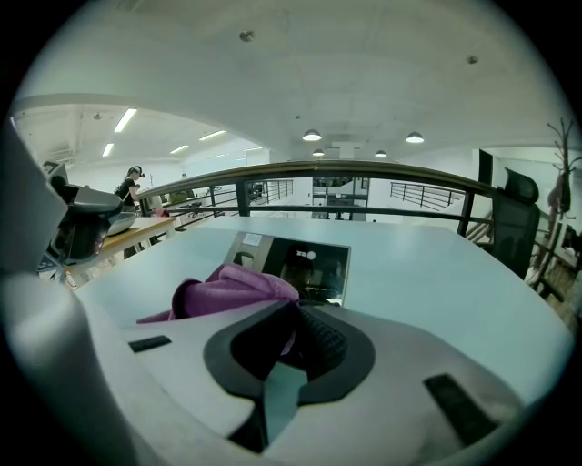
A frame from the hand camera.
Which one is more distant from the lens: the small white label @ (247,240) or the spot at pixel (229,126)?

The spot at pixel (229,126).

